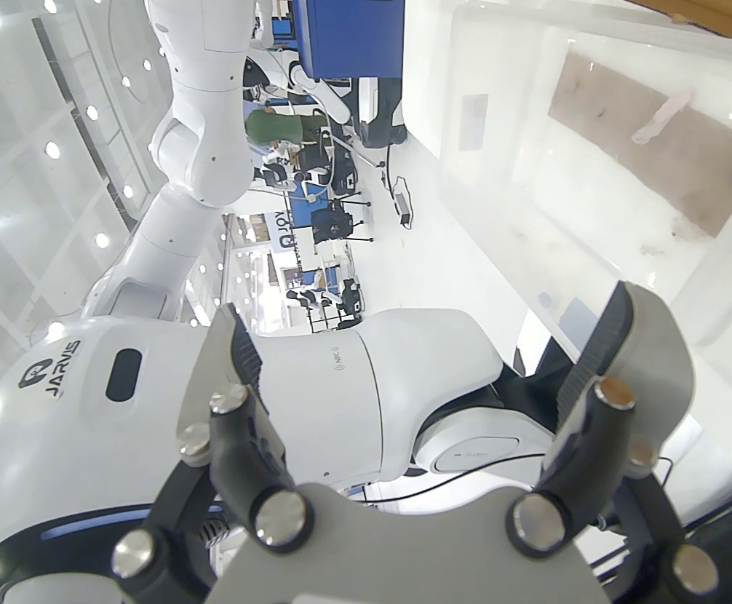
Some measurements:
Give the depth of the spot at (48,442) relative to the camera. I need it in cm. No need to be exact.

Depth: 31 cm.

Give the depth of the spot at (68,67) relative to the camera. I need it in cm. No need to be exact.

Depth: 416 cm.

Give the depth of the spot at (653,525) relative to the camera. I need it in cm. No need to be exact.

Depth: 6 cm.

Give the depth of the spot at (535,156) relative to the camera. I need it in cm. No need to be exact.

Depth: 35 cm.

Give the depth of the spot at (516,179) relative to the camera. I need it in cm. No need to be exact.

Depth: 39 cm.

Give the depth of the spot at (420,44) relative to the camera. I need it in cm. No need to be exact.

Depth: 56 cm.

